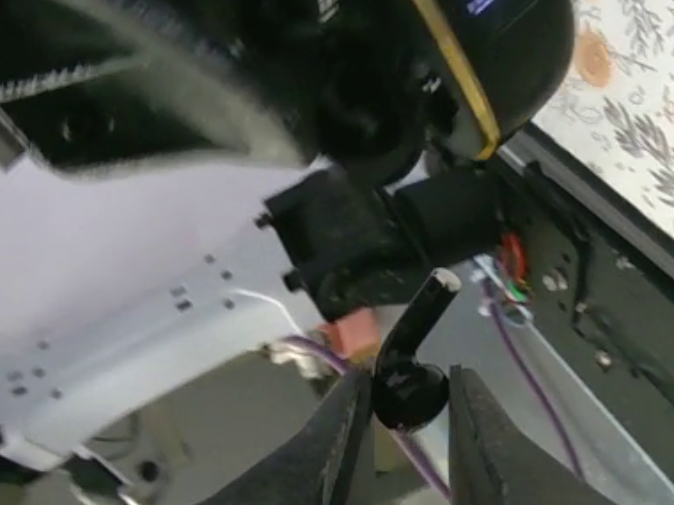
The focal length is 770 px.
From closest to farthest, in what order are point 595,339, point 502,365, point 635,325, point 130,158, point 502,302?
point 130,158, point 635,325, point 595,339, point 502,302, point 502,365

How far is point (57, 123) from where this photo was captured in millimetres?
177

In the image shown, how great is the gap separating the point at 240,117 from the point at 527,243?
37.3cm

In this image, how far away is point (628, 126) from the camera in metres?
0.36

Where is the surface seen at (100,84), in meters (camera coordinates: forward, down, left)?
(0.166, -0.035, 0.049)

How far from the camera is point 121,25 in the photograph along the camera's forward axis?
5.39 inches

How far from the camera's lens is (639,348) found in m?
0.41

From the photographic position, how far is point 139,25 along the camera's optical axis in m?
0.14

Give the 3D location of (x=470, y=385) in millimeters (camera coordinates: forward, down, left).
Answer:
(123, 22, -22)

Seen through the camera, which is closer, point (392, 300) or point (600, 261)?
point (600, 261)

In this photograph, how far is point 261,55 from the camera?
0.13m

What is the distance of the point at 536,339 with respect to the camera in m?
0.53

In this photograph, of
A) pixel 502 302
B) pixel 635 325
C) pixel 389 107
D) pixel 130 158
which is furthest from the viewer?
pixel 502 302

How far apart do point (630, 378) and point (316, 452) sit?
0.37 m

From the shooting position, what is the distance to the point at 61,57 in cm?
16.4

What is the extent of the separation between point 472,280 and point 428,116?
475 mm

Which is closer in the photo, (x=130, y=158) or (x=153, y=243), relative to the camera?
(x=130, y=158)

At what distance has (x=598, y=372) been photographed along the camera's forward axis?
1.495 ft

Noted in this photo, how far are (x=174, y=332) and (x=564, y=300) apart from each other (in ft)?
0.77

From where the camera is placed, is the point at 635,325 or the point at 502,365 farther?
the point at 502,365

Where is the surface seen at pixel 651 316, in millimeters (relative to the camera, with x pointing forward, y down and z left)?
(389, 34, -166)

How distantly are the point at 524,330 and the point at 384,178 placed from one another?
0.43 metres

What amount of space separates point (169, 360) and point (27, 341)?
16.53 inches
